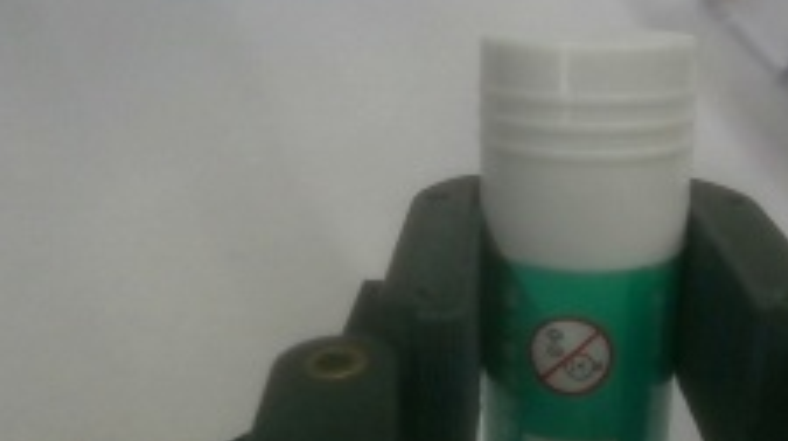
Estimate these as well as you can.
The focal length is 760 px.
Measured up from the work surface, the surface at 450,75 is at 0.0 cm.
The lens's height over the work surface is 19.5 cm.
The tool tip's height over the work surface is 9.2 cm.
